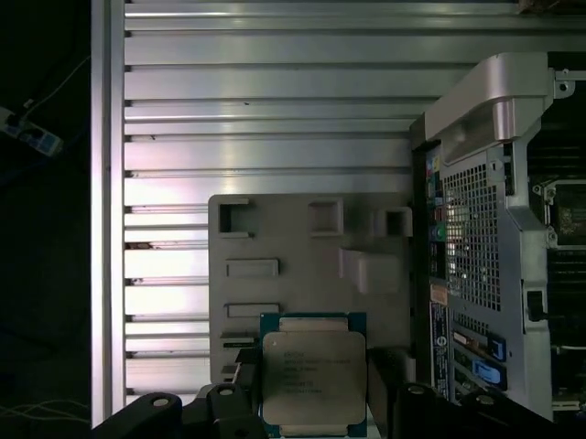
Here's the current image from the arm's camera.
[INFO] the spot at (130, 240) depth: 39.6 centimeters
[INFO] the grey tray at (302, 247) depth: 39.2 centimeters
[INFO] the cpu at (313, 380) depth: 14.3 centimeters
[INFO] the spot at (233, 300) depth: 38.7 centimeters
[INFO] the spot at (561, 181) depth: 38.6 centimeters
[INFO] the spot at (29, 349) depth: 119.1 centimeters
